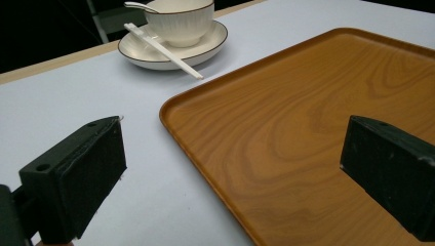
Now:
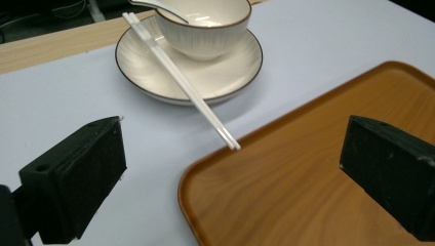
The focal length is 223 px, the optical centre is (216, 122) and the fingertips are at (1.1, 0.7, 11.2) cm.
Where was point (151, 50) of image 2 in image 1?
[144, 40]
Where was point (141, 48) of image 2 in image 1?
[139, 45]
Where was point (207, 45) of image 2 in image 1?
[182, 27]
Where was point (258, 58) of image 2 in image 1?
[224, 34]
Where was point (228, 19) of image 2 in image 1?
[195, 8]
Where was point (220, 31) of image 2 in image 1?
[188, 14]
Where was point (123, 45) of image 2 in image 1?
[124, 42]
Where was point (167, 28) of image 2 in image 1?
[153, 21]
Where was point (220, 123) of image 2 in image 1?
[194, 70]
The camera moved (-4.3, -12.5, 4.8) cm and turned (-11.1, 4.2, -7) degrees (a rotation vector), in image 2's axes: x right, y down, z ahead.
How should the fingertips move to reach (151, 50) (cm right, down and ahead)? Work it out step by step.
In image 1: (144, 40)
Lens distortion: small
Without the rotation = (144, 40) rotated by (11.1, -4.2, 7) degrees = (132, -27)
Disparity in y = -27 - 50 = -77 px
Pixels from centre = -27 - 122 = -149 px
Depth = (focal length * move down - pixels from centre * move ahead) / disparity = (223 * (-12.5) - (-149) * 4.8) / (-77) = (-2787.5 - (-715.2)) / (-77) = -2072.3 / (-77) = 26.9 cm
Right of the camera = (x - centre x) * depth / focal length = (151 - 216) * 26.9 / 223 = -7.8 cm
Down from the camera = (y - centre y) * depth / focal length = (50 - 122) * 26.9 / 223 = -8.7 cm
From the fingertips = (right, down, depth) - fingertips = (-7.8, -8.7, 26.9) - (1.1, 0.7, 11.2) = (-8.9, -9.4, 15.7) cm
Would the fingertips close on that exact spot? no
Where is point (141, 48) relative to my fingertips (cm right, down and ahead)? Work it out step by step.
In image 1: (139, 45)
Lens distortion: small
Without the rotation = (139, 45) rotated by (11.1, -4.2, 7) degrees = (126, -22)
Disparity in y = -22 - 48 = -70 px
Pixels from centre = -22 - 122 = -144 px
Depth = (focal length * move down - pixels from centre * move ahead) / disparity = (223 * (-12.5) - (-144) * 4.8) / (-70) = (-2787.5 - (-691.2)) / (-70) = -2096.3 / (-70) = 29.9 cm
Right of the camera = (x - centre x) * depth / focal length = (141 - 216) * 29.9 / 223 = -10.1 cm
Down from the camera = (y - centre y) * depth / focal length = (48 - 122) * 29.9 / 223 = -9.9 cm
From the fingertips = (right, down, depth) - fingertips = (-10.1, -9.9, 29.9) - (1.1, 0.7, 11.2) = (-11.2, -10.6, 18.7) cm
Would the fingertips close on that exact spot? no
